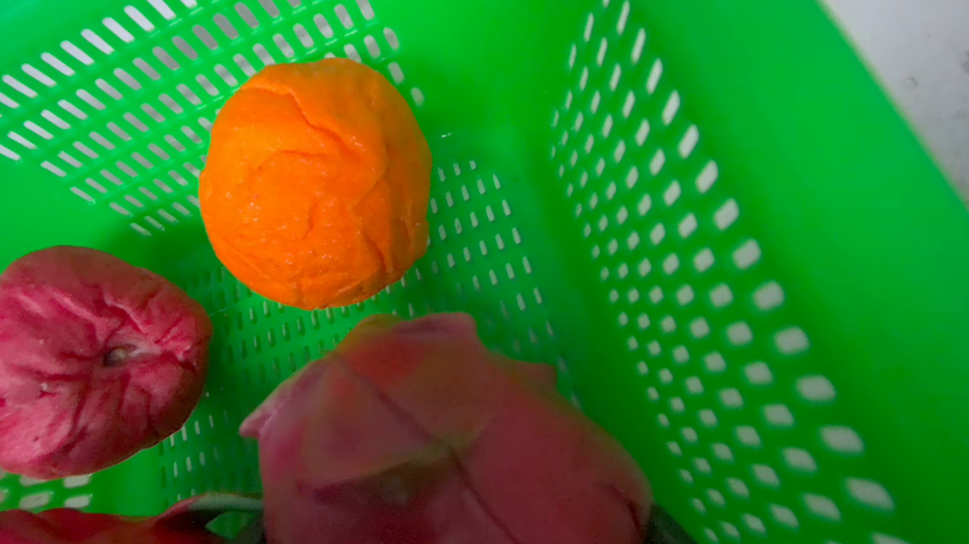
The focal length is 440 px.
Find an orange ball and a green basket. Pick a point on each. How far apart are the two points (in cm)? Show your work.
Orange ball: pixel (315, 179), depth ≈ 11.2 cm
Green basket: pixel (704, 230), depth ≈ 9.2 cm
Gap across the image ≈ 9.0 cm
Depth gap = 11.2 - 9.2 = 2.0 cm
Straight-line distance = √(gap across the image² + depth gap²) = √(9.0² + 2.0²) = 9.2 cm
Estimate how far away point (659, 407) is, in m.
0.12
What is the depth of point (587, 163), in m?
0.13
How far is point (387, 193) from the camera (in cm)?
11.8
